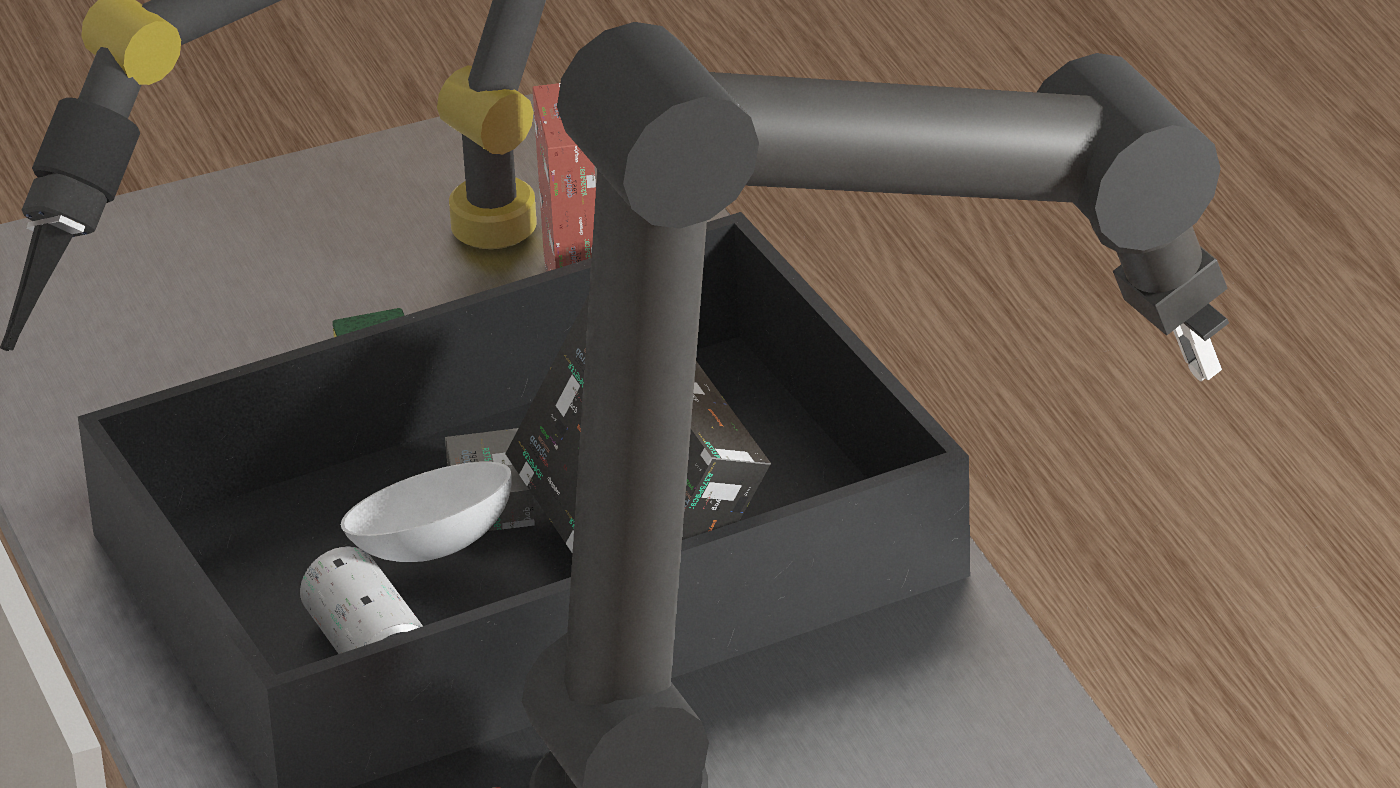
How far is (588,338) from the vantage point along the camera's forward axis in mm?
3676

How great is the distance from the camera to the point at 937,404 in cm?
541.1

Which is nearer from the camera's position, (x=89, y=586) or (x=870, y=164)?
(x=870, y=164)

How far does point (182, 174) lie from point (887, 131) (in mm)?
2313

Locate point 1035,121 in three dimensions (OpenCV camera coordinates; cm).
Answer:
(24.0, -19.5, 368.7)

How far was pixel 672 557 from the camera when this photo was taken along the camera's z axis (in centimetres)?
376.3

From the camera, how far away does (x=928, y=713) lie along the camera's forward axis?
4.007 m

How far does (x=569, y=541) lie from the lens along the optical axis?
4127 millimetres

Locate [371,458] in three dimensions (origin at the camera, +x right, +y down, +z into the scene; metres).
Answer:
(-0.274, 0.054, 4.302)

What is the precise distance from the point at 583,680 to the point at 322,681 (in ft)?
0.702

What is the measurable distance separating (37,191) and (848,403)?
0.695m

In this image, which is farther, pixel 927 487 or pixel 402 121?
pixel 402 121

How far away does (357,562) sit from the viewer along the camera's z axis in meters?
4.080

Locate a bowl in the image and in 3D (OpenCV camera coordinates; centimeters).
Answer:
(430, 512), at (-21.8, 9.6, 417.5)

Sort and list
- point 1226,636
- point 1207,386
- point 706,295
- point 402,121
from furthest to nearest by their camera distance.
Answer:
point 402,121, point 1207,386, point 1226,636, point 706,295

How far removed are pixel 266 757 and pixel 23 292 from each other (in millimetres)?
552

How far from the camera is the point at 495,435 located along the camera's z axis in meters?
4.257

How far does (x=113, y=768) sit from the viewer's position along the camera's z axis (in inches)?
195.98
